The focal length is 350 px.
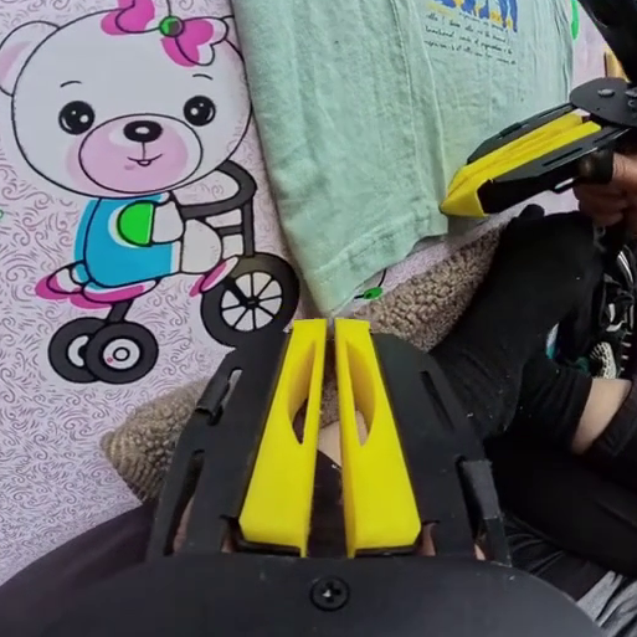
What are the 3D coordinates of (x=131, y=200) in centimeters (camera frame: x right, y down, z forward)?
(-8.3, -5.3, 13.7)

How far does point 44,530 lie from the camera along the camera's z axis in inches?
6.35

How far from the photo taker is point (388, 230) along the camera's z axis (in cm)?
23.3

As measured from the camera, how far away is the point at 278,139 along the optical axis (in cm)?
16.5

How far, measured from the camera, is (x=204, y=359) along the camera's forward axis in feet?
0.631

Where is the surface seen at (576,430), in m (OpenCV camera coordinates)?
(0.270, 0.115, 0.295)

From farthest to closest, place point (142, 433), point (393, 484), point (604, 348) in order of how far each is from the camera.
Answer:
point (604, 348), point (142, 433), point (393, 484)

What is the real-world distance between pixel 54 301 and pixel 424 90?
25.0 cm

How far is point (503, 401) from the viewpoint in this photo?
0.281m

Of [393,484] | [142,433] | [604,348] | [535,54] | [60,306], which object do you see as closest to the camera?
[393,484]

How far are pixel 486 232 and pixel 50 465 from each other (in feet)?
1.246

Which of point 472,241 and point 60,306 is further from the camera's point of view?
point 472,241

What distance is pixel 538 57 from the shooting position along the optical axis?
263 millimetres

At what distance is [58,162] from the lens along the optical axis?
0.112 metres

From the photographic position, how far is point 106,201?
0.131m

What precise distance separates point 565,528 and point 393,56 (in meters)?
0.422

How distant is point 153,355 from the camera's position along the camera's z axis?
0.172m

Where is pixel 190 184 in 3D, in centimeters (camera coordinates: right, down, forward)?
(-6.0, -6.3, 15.1)

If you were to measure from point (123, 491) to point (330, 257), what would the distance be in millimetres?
201

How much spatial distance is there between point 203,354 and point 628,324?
0.923 metres

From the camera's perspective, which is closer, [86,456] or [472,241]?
[86,456]

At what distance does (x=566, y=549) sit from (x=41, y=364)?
1.454 ft

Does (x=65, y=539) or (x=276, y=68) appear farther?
(x=65, y=539)
